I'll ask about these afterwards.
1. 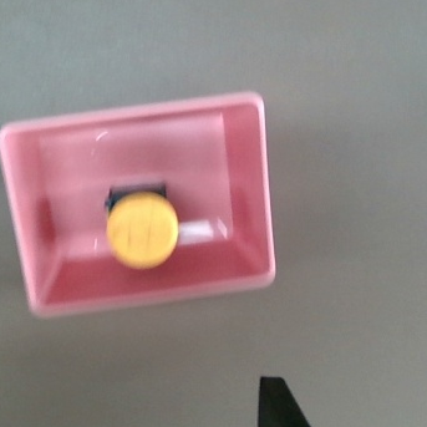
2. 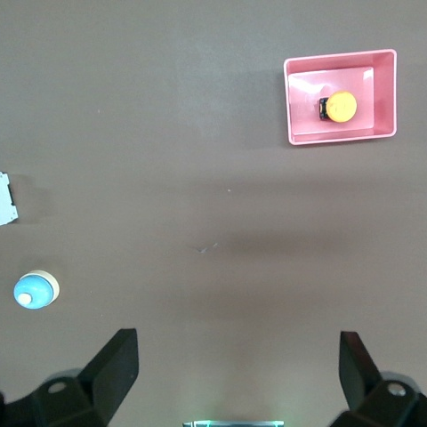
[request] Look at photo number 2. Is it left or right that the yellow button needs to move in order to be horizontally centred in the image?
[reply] left
